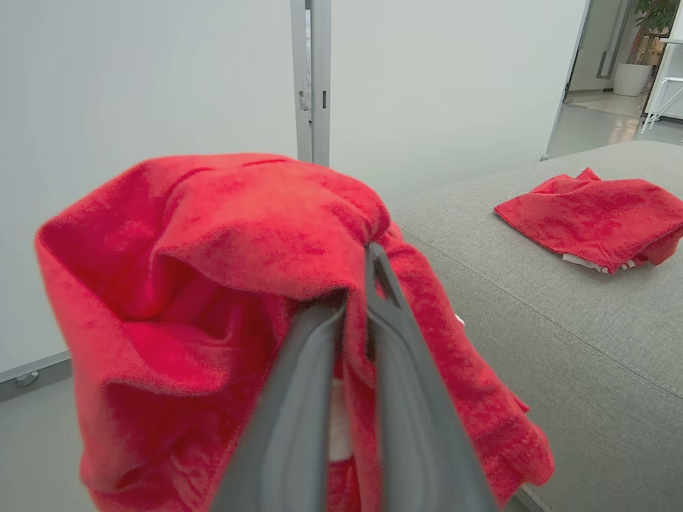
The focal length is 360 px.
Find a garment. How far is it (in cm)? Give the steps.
Position in the image: (616, 222)
Edges: (582, 264), (608, 180)
Size in pixels = √((608 − 582)² + (264 − 180)²) = 88 px
Actual size ≈ 10.6 cm
Depth = focal length × actual size / size in pixels = 360 × 10.6 / 88 = 43.4 cm
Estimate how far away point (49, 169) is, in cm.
53.8
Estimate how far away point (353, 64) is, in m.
0.76
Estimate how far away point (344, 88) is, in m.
0.77
